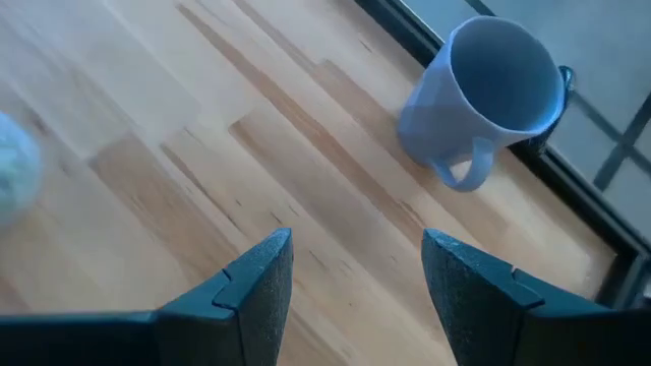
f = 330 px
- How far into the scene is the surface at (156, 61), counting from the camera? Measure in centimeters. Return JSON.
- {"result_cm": 26.4}
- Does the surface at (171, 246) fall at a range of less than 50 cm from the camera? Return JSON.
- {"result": true}
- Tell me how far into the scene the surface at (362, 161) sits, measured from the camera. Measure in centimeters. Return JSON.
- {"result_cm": 28.1}
